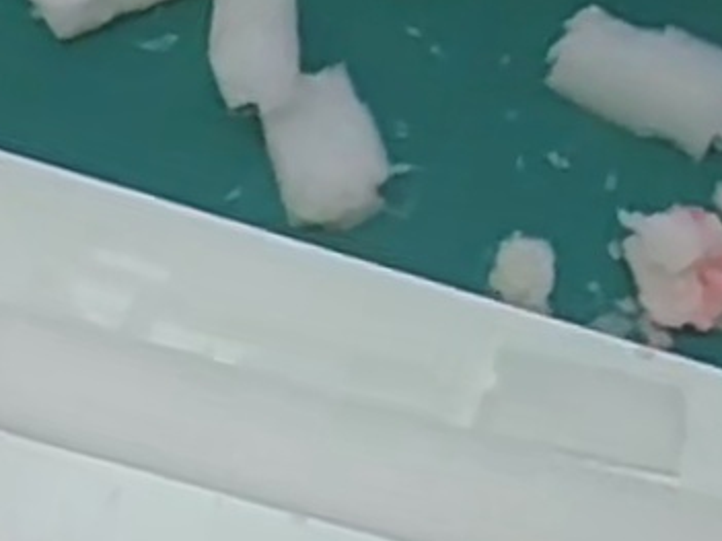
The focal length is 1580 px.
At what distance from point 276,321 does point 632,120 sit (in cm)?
14.1

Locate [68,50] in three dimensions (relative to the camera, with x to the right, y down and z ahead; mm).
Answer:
(-97, -73, 520)

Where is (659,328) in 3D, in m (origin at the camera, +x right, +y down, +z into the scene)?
(0.084, 0.016, 0.458)

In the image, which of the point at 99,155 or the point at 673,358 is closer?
the point at 673,358

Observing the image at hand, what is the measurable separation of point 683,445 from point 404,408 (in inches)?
2.93

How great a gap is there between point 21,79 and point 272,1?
0.088 metres

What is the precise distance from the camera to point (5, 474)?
0.414 m

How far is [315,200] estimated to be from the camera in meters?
0.475

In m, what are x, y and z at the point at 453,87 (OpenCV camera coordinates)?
(0.030, -0.060, 0.518)

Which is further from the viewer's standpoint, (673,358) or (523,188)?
(523,188)

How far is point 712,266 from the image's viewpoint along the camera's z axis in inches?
18.07

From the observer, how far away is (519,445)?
427 mm

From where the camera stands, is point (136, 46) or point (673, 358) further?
point (136, 46)

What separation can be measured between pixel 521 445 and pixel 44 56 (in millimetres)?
210

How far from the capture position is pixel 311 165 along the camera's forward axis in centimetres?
47.6

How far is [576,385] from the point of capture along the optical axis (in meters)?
0.436

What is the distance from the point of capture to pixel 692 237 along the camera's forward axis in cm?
45.7

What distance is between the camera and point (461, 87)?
0.517 meters

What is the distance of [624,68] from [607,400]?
126 millimetres

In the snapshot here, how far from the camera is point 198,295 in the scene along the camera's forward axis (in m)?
0.447

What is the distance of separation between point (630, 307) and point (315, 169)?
101 mm
